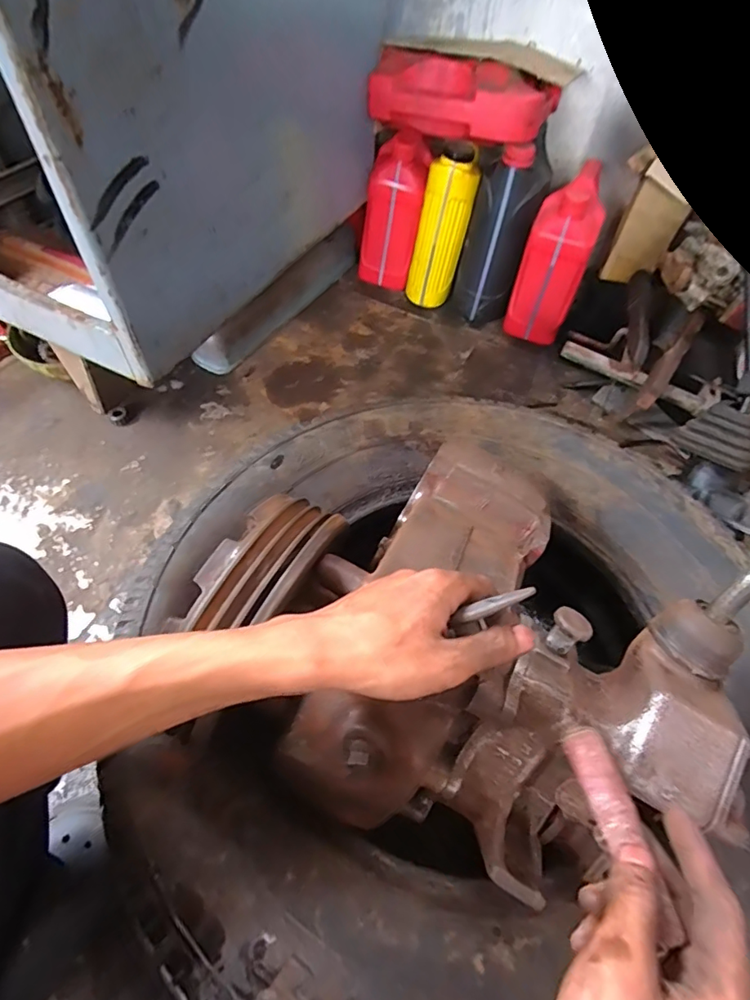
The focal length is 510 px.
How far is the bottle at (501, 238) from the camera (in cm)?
99.2
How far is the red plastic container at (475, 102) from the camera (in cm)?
83.3
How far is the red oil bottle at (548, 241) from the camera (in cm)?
98.5
